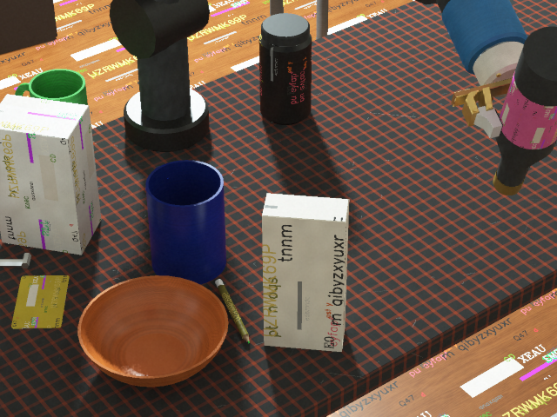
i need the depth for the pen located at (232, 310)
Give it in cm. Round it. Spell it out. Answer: one hundred fifty-one centimetres
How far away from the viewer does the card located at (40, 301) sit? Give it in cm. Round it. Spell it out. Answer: one hundred fifty-three centimetres
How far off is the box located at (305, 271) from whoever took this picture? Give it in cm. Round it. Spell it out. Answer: one hundred forty centimetres
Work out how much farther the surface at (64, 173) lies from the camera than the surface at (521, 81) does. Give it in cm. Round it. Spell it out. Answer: twenty-seven centimetres
